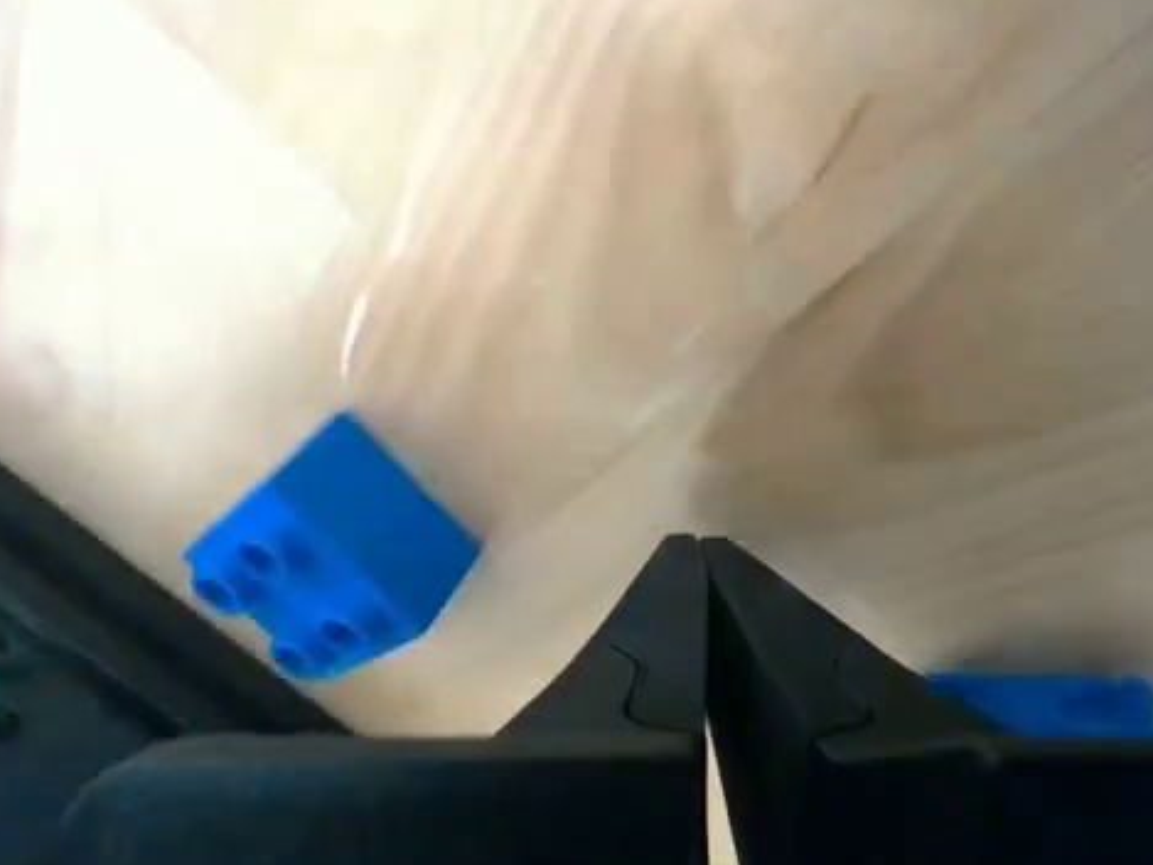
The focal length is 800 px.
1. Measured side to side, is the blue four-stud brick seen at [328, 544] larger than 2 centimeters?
yes
